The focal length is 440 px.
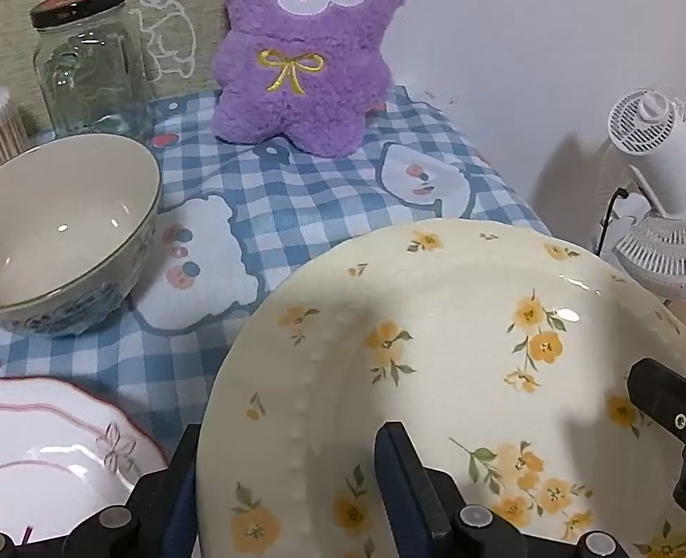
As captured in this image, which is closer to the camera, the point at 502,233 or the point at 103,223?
the point at 502,233

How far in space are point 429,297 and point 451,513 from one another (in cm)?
8.8

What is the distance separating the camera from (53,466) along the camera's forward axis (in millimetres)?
146

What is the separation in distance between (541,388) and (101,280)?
180 mm

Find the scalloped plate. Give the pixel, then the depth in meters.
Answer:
(18, 485), 0.138 meters

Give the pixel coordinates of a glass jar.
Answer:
[89, 63]

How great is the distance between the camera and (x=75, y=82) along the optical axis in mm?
230

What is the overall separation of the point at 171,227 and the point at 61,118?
0.127 m

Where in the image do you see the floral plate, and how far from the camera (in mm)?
(443,364), 149 mm

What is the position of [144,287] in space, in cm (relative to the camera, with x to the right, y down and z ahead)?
(-10.9, 0.3, 22.3)

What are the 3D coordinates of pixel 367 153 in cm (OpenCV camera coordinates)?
(2.0, -9.8, 33.2)

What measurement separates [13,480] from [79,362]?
0.072 m

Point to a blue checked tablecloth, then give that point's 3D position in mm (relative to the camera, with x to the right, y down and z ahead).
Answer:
[302, 201], at (-26, -51, 286)

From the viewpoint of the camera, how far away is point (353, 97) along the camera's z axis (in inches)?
11.81

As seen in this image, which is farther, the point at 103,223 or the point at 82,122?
the point at 82,122

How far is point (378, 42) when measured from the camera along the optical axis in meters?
0.296

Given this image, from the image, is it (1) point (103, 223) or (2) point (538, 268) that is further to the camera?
(1) point (103, 223)

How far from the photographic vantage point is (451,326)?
15.7 cm

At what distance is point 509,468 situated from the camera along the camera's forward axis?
0.423 ft

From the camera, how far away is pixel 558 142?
57.8 centimetres

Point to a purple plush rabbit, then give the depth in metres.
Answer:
(305,31), 0.263 metres

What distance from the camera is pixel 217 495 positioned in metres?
0.087
